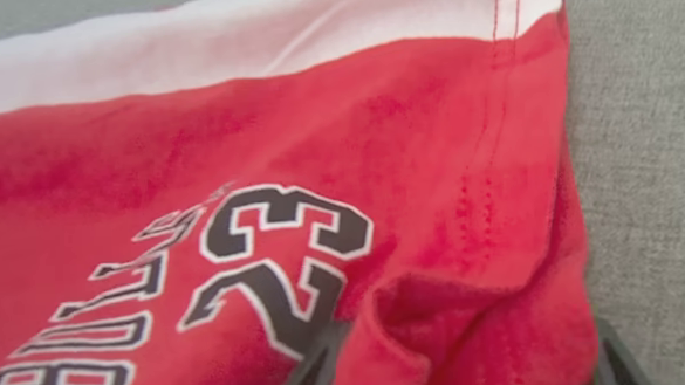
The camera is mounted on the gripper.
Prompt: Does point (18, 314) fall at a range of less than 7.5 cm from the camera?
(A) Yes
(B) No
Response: (B)

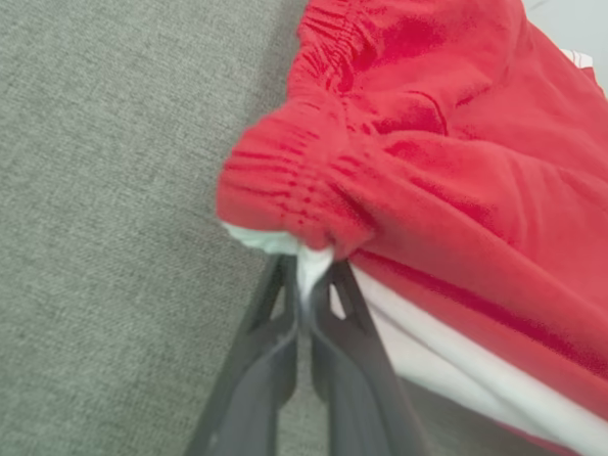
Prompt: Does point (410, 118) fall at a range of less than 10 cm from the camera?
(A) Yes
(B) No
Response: (B)

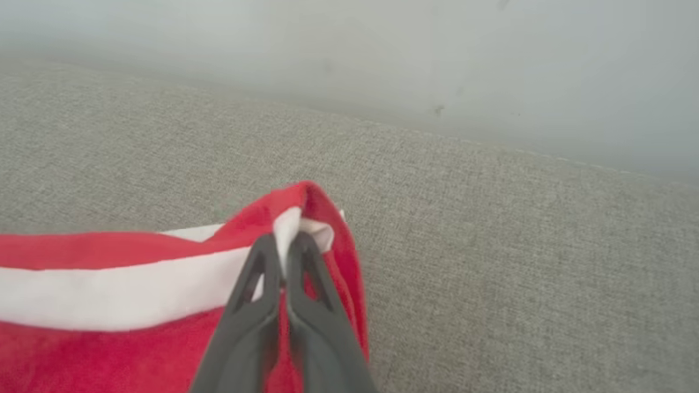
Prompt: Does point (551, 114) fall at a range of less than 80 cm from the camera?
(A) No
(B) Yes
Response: (B)

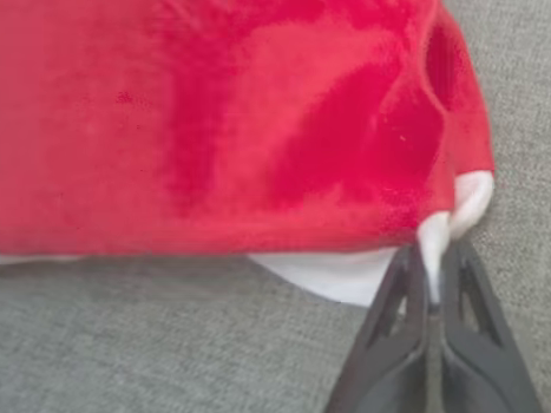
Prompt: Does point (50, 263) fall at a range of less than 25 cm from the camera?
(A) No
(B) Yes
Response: (B)

